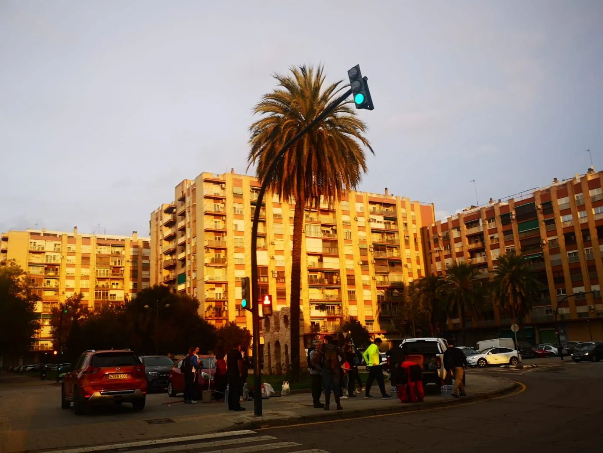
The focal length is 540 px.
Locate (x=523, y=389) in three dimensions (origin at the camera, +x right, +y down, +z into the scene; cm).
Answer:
(817, 597, 1999)

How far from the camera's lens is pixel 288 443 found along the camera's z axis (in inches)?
405

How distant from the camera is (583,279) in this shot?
66651 mm

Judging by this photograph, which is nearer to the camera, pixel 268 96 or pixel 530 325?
pixel 268 96

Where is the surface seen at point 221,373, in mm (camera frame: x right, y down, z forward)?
(-2759, 5062, 18848)

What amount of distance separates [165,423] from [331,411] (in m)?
4.21

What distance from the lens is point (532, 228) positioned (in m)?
73.2

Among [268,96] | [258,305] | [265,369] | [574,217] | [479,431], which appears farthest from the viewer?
[574,217]

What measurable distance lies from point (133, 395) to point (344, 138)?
17.3 m

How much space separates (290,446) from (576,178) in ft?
229

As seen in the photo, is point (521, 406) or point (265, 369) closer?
point (521, 406)

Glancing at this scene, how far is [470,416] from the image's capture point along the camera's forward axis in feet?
42.2

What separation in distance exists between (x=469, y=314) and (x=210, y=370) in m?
59.0

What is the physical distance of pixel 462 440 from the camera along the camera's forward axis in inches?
381

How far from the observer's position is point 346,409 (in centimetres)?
1444

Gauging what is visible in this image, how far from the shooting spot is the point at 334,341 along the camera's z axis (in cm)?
1483

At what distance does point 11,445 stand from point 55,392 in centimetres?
2210

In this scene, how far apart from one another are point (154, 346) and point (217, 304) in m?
17.7

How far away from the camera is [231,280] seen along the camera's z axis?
76.5 meters

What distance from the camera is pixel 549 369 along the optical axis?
31.9 meters

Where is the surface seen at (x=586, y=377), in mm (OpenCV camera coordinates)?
(12603, 6682, 24081)

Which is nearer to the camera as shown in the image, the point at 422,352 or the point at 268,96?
the point at 422,352

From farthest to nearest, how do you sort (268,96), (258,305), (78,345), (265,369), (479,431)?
(78,345), (265,369), (268,96), (258,305), (479,431)
